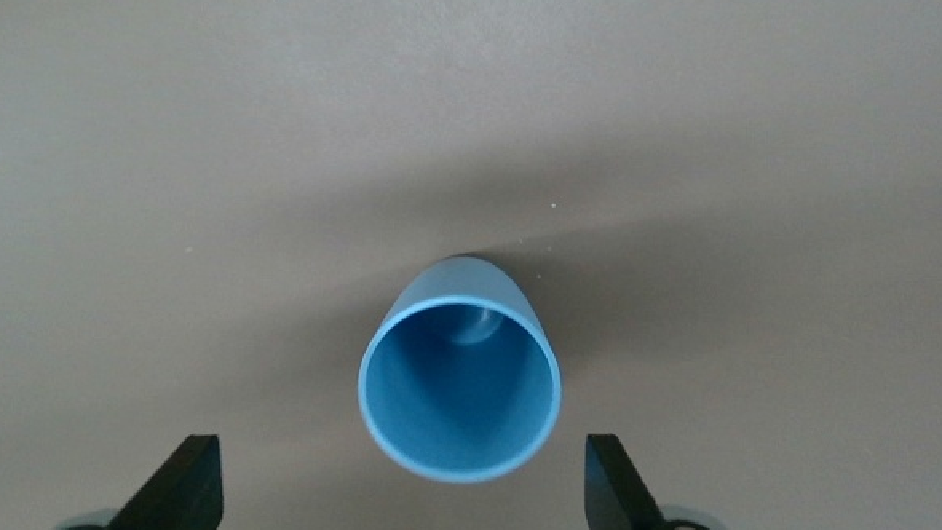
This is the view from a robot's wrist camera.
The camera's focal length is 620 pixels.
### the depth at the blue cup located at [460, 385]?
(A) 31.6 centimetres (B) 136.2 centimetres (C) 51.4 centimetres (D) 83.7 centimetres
A

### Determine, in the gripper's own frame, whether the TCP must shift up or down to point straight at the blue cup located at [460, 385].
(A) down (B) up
A

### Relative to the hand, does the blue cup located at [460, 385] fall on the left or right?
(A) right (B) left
A

